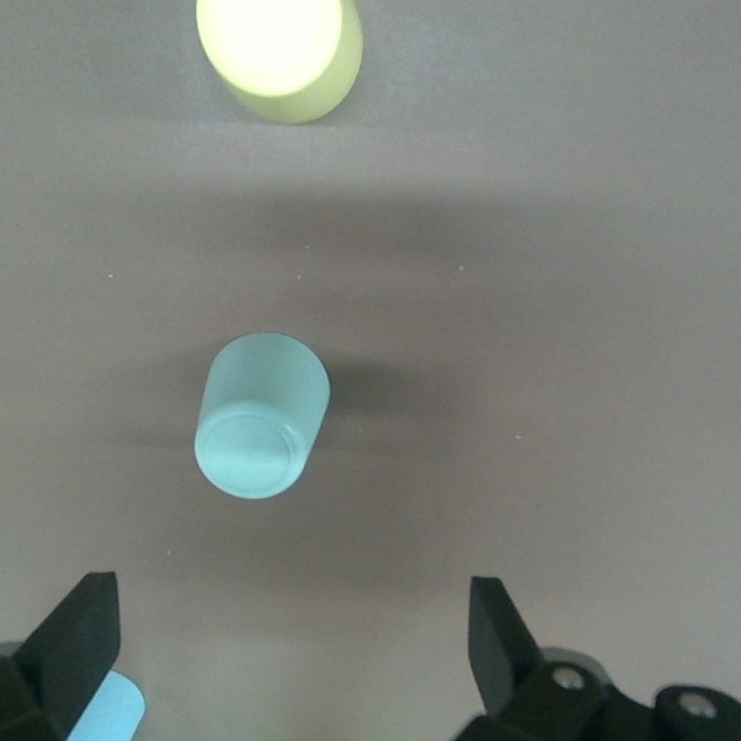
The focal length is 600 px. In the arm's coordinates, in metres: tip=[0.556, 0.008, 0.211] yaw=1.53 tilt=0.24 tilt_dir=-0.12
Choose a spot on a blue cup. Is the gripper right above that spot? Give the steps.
Blue cup: pixel (267, 389)
Spot straight below the gripper: (323, 348)
Error right in the picture ~ -0.027 m
Error up in the picture ~ -0.003 m
Picture right, in the arm's axes = (cos(yaw), sin(yaw)) = (cos(1.53), sin(1.53)) = (0.041, 0.999)
Picture up, in the arm's axes = (-sin(yaw), cos(yaw)) = (-0.999, 0.041)
Move = error right * picture right + error up * picture up = -0.027 * (0.041, 0.999) + (-0.003) * (-0.999, 0.041) = (0.002, -0.027) m
Goal = tip + move = (0.556, 0.008) + (0.002, -0.027) = (0.558, -0.019) m
Length of the move = sqrt(0.002**2 + (-0.027)**2) = 0.027 m
Lined up (within 0.02 m)? 0.027 >= 0.02, so no
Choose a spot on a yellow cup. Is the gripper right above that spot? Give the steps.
Yellow cup: pixel (284, 54)
Spot straight below the gripper: (323, 348)
Error right in the picture ~ -0.010 m
Error up in the picture ~ 0.148 m
Picture right, in the arm's axes = (cos(yaw), sin(yaw)) = (cos(1.53), sin(1.53)) = (0.041, 0.999)
Picture up, in the arm's axes = (-sin(yaw), cos(yaw)) = (-0.999, 0.041)
Move = error right * picture right + error up * picture up = -0.010 * (0.041, 0.999) + 0.148 * (-0.999, 0.041) = (-0.148, -0.004) m
Goal = tip + move = (0.556, 0.008) + (-0.148, -0.004) = (0.408, 0.004) m
Length of the move = sqrt((-0.148)**2 + (-0.004)**2) = 0.148 m
Lined up (within 0.02 m)? 0.148 >= 0.02, so no
